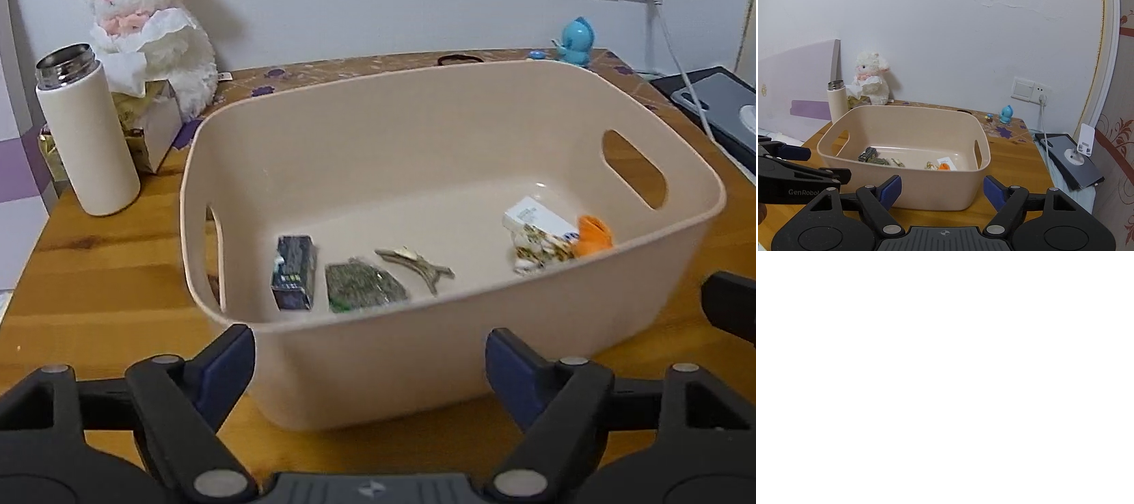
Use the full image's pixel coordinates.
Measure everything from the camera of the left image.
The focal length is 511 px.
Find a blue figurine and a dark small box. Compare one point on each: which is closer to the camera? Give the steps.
Blue figurine: at (577, 40), depth ≈ 61.9 cm
Dark small box: at (294, 273), depth ≈ 33.9 cm
Comparison: 33.9 < 61.9
Closer: dark small box
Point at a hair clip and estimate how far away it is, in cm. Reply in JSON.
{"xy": [416, 266], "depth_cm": 36.4}
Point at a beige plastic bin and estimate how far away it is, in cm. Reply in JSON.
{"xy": [440, 368], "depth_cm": 23.8}
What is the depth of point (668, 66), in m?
0.747
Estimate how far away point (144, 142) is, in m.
0.462
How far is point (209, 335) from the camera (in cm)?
33.0
